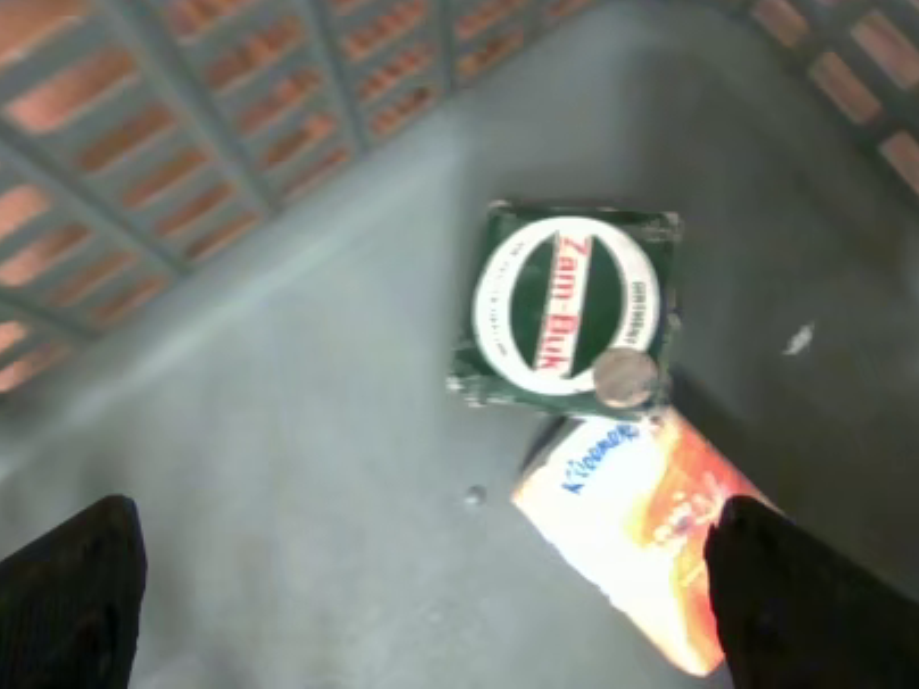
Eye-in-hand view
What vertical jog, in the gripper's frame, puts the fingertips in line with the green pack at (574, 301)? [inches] 1.2 inches down.
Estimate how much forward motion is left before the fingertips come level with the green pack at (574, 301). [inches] About 4.9 inches.
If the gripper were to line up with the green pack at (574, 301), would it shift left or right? Right.
